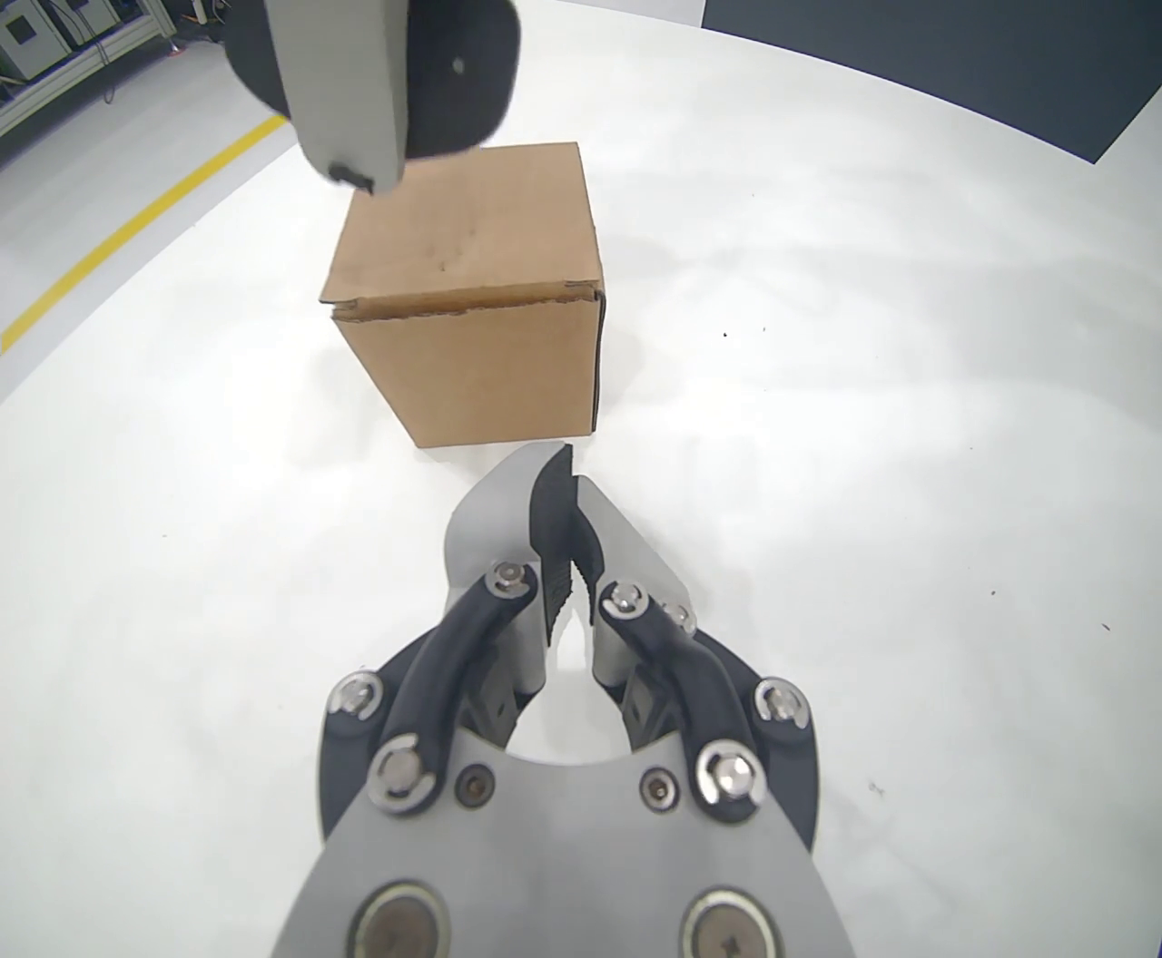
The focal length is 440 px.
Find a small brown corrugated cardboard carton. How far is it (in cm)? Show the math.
Position in the image: (466, 290)
Opposite edges: (333, 306), (603, 287)
Size in pixels = √((603 - 333)² + (306 - 287)²) = 271 px
Actual size ≈ 7.9 cm
Distance from the camera = focal length × actual size / size in pixels = 440 × 7.9 / 271 = 12.8 cm
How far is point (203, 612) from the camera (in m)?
0.171
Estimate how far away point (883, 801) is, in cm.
13.7
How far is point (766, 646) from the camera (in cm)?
16.0
